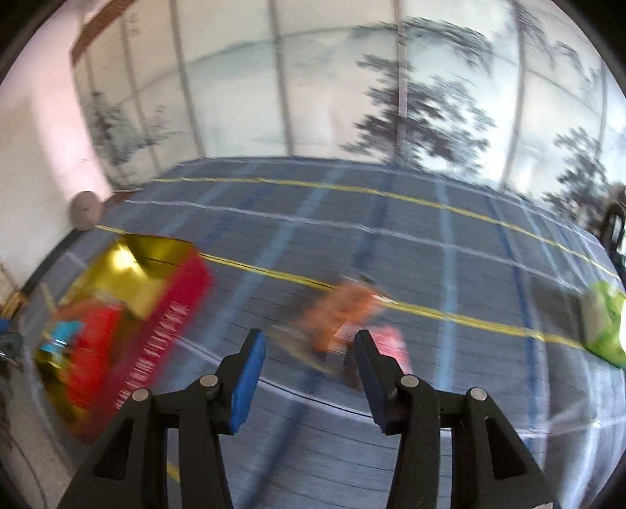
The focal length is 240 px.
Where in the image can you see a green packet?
[607, 325]

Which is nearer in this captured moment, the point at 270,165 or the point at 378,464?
the point at 378,464

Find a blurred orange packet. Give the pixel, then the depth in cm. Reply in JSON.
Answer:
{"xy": [344, 309], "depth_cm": 19.6}

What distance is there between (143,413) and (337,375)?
5.83 inches

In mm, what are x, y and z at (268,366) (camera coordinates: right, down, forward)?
(-32, 78, 184)

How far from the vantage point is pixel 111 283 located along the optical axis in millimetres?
264

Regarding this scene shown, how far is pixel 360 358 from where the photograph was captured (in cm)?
10.0

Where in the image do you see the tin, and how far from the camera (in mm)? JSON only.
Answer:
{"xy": [129, 266], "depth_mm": 292}

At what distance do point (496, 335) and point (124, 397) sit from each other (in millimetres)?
344

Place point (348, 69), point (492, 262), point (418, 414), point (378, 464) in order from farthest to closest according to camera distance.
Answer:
1. point (348, 69)
2. point (492, 262)
3. point (378, 464)
4. point (418, 414)

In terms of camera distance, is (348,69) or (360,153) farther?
(360,153)

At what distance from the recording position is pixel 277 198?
15.04 inches

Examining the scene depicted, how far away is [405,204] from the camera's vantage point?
34.4cm

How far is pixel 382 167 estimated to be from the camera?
450mm

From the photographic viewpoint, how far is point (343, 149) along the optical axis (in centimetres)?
90.6

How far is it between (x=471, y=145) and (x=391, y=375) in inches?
39.26

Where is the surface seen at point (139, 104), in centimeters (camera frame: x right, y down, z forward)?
(-104.6, -103.1, 93.4)

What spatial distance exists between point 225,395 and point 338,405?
11.6cm

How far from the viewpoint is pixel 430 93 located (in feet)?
1.952

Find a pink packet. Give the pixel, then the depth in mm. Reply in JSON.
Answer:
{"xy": [391, 341], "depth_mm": 167}

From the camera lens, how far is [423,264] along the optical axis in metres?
0.250
